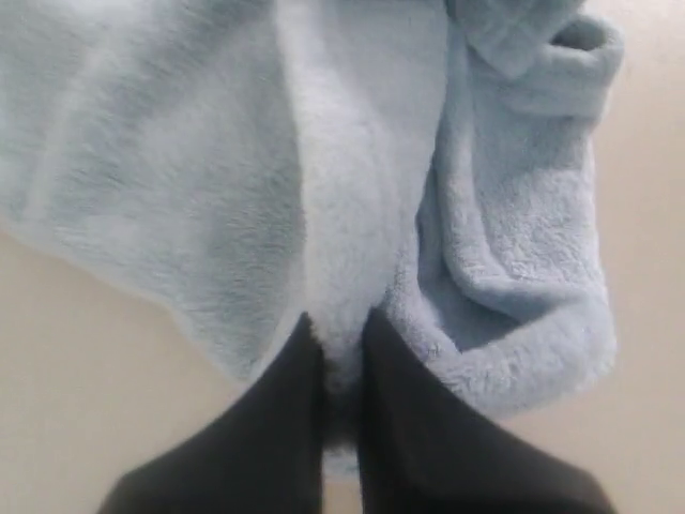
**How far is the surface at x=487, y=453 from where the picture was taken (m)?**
Close to 0.062 metres.

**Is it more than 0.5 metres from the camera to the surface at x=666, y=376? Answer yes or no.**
no

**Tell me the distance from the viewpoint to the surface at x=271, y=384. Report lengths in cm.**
Its depth is about 8.3 centimetres.

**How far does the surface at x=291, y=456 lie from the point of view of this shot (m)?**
Close to 0.061 metres.

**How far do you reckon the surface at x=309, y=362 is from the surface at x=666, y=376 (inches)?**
Close to 8.3 inches.

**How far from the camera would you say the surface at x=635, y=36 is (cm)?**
The surface at x=635, y=36 sits about 27.5 centimetres away.

